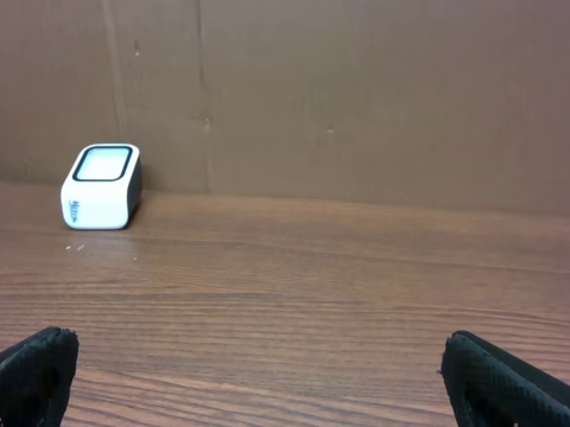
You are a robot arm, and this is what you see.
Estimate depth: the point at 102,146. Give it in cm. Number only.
56.3
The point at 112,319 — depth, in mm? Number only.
363
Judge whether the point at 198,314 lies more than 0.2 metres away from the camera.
yes
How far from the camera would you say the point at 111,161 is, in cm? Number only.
54.0
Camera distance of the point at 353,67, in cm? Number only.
54.3
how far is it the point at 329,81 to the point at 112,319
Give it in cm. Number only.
41.8
